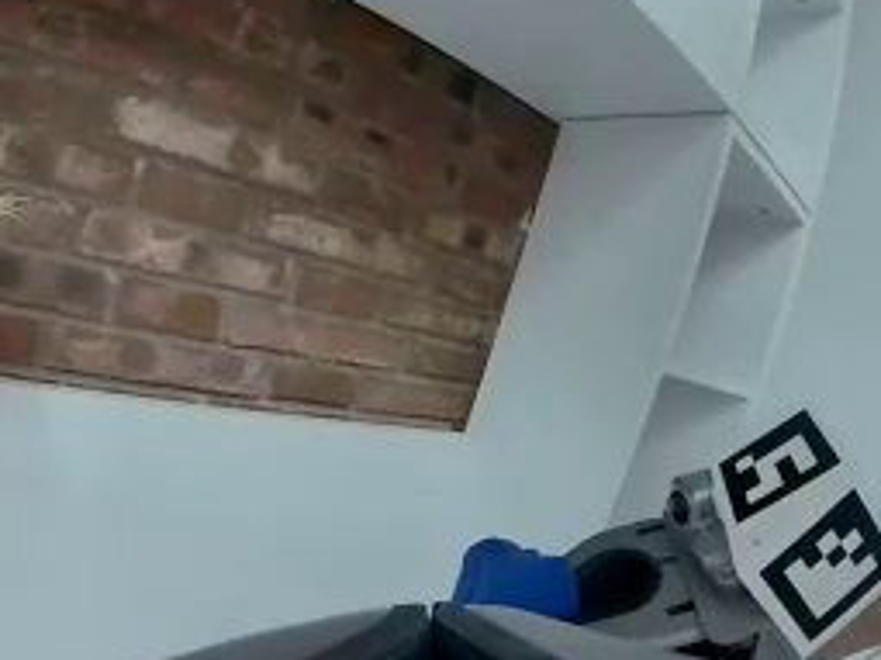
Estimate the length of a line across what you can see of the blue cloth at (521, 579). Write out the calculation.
Physical size ≈ 6.4 cm
Edge pixels: (459, 568), (578, 589)
Size in pixels = √((578 - 459)² + (589 - 568)²) = 121 px
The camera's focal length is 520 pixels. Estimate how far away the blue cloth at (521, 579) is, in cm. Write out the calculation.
Distance = focal length × physical size / size in pixels = 520 × 6.4 / 121 = 27.5 cm
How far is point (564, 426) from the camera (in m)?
0.56
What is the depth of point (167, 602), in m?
0.44
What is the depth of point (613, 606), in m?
0.26
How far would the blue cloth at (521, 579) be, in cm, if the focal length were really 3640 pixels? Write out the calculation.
Distance = focal length × physical size / size in pixels = 3640 × 6.4 / 121 = 192.5 cm
